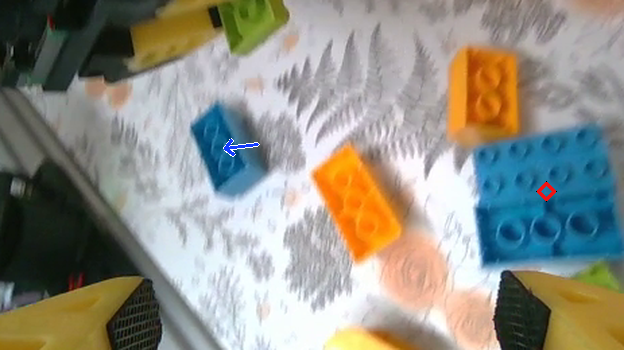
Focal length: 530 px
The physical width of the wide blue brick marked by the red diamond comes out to 3.2 centimetres.
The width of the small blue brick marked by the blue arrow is 4.0 centimetres.
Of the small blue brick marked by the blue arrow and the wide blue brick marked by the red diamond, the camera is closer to the wide blue brick.
